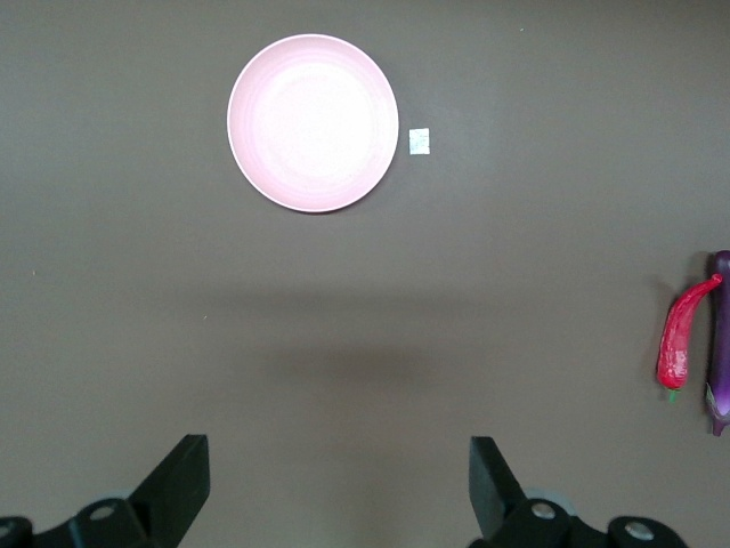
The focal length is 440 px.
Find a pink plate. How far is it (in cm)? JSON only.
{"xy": [311, 121], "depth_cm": 52.6}
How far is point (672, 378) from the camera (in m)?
0.566
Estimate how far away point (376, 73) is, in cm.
50.6
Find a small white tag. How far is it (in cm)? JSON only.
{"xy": [420, 140], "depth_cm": 53.7}
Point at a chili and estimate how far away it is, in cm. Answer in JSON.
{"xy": [680, 341], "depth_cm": 56.2}
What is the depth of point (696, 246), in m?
0.560
